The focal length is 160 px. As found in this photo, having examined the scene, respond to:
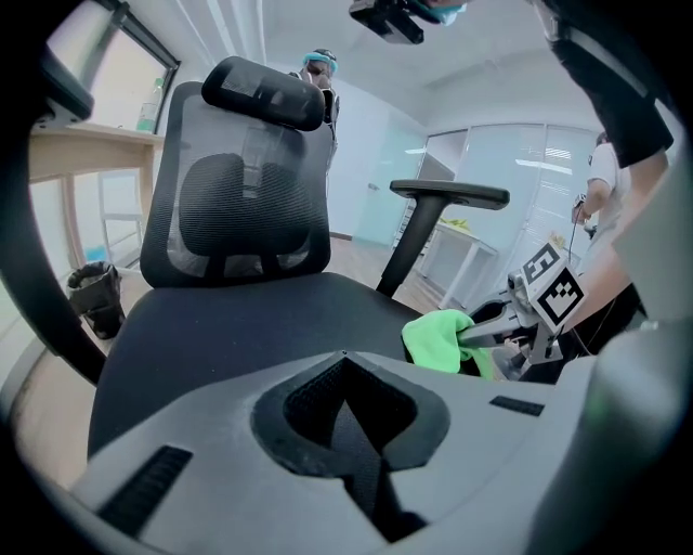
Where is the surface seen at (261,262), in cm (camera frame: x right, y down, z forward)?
(-20.6, -4.4, 39.3)

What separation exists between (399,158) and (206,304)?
2.69m

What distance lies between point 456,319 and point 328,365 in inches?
8.46

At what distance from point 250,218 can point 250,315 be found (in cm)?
22.8

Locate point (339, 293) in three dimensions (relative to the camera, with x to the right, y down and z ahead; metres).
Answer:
(-0.007, 0.029, 0.355)

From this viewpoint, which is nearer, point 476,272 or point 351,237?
point 476,272

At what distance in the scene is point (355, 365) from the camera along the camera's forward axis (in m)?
0.09

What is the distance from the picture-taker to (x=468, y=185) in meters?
0.23

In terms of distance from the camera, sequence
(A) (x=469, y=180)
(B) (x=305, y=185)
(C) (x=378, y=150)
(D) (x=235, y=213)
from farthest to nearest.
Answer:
1. (C) (x=378, y=150)
2. (A) (x=469, y=180)
3. (B) (x=305, y=185)
4. (D) (x=235, y=213)

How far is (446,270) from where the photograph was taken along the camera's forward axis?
178.6 cm

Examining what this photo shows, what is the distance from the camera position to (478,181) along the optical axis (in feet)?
4.19

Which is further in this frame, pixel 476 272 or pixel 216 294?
pixel 476 272

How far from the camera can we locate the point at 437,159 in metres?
2.03

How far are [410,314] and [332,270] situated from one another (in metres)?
1.21

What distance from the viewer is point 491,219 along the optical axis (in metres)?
1.21

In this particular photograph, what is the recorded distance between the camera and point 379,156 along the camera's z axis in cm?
190.8

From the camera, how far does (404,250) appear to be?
37.0 centimetres

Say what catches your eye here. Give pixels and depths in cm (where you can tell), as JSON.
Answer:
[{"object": "armrest", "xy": [449, 196], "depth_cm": 26.8}, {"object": "mesh backrest", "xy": [244, 207]}, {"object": "cloth", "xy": [439, 337], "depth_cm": 21.1}, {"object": "seat", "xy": [239, 315], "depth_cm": 23.2}]
